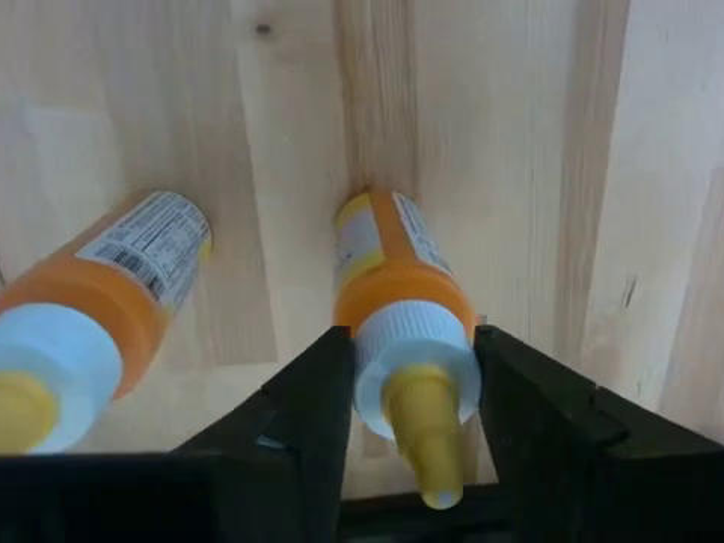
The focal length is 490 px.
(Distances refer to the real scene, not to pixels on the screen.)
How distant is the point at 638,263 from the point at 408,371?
0.149 meters

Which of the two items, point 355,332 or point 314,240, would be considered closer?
point 355,332

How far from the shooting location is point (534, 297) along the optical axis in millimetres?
201

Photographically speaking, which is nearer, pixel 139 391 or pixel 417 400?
pixel 417 400

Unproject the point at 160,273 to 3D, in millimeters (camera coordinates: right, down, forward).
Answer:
(-51, 1, 127)

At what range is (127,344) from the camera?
0.106 metres

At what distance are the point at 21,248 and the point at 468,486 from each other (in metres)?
0.215

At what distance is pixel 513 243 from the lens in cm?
19.0

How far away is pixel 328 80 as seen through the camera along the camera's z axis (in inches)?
6.38

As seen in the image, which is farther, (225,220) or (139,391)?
(139,391)

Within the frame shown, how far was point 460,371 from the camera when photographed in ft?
0.321

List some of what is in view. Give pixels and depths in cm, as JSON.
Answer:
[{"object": "upright orange bottle", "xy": [401, 294], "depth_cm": 11.0}, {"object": "counter", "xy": [681, 180], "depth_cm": 18.6}]

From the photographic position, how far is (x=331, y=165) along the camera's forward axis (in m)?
0.173

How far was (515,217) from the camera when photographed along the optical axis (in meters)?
0.186

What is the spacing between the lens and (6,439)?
0.082 metres

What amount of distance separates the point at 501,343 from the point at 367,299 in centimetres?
3.1

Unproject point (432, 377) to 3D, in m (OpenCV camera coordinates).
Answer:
(0.014, 0.020, 0.095)
